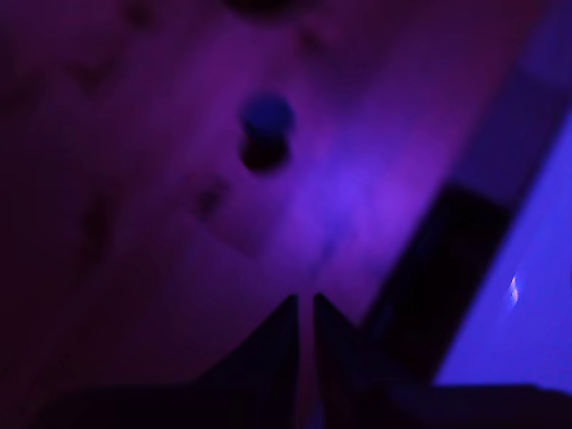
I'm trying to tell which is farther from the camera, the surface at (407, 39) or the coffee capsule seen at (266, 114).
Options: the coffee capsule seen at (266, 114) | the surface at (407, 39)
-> the surface at (407, 39)
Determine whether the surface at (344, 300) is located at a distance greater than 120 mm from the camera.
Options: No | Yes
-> Yes
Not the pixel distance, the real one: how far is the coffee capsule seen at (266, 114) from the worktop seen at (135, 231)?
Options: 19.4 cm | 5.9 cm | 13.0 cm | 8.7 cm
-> 13.0 cm
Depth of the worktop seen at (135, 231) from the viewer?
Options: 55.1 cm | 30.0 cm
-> 30.0 cm
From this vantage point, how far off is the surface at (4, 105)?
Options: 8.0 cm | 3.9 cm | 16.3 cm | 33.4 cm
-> 33.4 cm
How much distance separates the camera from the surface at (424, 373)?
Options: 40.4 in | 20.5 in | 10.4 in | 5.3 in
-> 10.4 in
